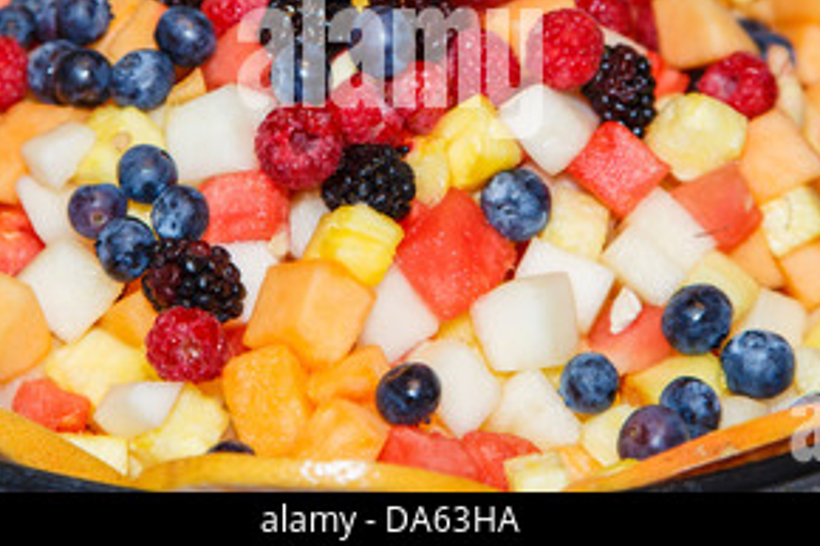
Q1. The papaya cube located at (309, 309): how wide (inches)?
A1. 1.1 inches.

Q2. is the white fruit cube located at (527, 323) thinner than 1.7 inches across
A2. Yep.

